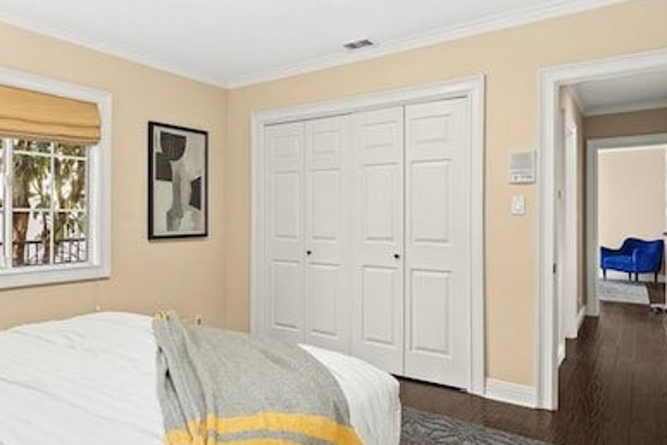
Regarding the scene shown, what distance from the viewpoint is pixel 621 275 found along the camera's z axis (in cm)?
1051

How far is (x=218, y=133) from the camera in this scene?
15.3ft

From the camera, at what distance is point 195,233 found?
14.5 ft

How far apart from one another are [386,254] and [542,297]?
42.9 inches

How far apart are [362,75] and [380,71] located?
15 cm

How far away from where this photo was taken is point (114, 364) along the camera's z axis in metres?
1.78

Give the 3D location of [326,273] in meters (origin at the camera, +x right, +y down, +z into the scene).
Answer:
(-0.08, 0.42, 4.34)

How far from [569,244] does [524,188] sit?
220cm

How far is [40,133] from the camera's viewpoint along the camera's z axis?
314 cm

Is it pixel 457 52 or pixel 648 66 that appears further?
pixel 457 52

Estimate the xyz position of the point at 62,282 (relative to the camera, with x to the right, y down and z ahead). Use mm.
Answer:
(-1871, 412, 3334)

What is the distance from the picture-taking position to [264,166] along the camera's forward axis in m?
4.60

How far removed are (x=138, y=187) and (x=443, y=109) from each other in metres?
2.36

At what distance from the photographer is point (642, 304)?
751cm

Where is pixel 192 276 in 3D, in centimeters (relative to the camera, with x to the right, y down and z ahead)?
(-125, 48, 439)

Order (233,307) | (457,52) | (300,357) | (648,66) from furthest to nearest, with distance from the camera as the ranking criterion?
1. (233,307)
2. (457,52)
3. (648,66)
4. (300,357)

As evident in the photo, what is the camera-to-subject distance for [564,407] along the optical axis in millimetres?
3486

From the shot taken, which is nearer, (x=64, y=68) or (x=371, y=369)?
(x=371, y=369)

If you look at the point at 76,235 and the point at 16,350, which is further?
the point at 76,235

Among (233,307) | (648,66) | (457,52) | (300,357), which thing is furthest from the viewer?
(233,307)

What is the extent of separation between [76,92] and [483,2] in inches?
108

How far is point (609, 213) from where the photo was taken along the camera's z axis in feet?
33.9

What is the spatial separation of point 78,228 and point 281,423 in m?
2.84
